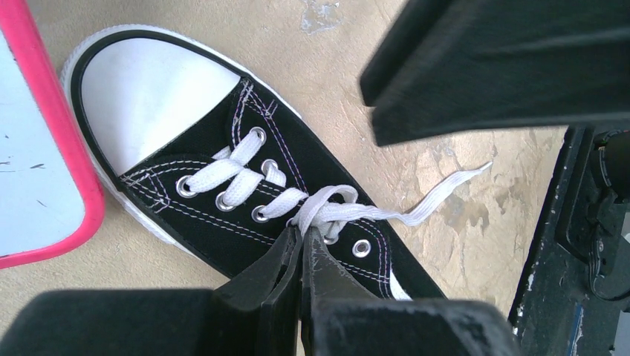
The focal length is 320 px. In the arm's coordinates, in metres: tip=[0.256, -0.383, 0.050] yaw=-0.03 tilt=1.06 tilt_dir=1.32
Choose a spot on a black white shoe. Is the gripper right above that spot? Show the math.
Black white shoe: at (217, 168)
Going straight down, the gripper lands at: (281, 236)
Gap right in the picture ≈ -0.041 m
Gap up in the picture ≈ 0.026 m
Picture right, in the arm's axes = (cos(yaw), sin(yaw)) = (cos(-0.03), sin(-0.03)) = (1.000, -0.030)
Picture up, in the arm's axes = (-sin(yaw), cos(yaw)) = (0.030, 1.000)
Move = gap right · picture right + gap up · picture up = -0.041 · (1.000, -0.030) + 0.026 · (0.030, 1.000) = (-0.040, 0.027) m
Goal = tip + move = (0.256, -0.383) + (-0.040, 0.027) = (0.216, -0.356) m
Length of the move = √((-0.040)² + 0.027²) = 0.048 m
Lined up (within 0.02 m)? 0.048 ≥ 0.02, so no
